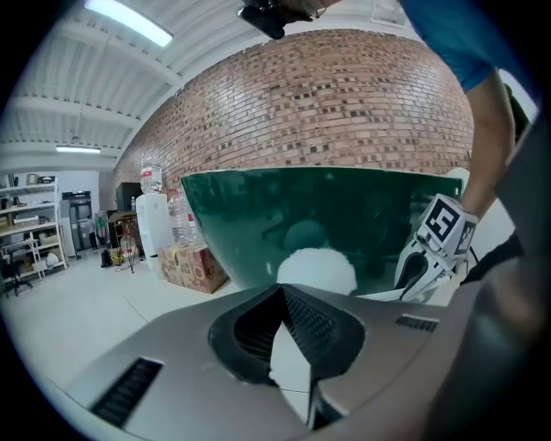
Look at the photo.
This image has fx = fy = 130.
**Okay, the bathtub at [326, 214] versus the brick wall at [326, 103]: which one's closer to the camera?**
The bathtub

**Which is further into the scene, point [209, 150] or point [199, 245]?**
Point [209, 150]

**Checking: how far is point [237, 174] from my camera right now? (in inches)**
10.7 inches

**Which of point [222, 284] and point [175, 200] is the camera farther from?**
Point [175, 200]

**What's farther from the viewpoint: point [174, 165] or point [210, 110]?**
Point [174, 165]

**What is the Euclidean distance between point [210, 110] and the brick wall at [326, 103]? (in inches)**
45.0 inches

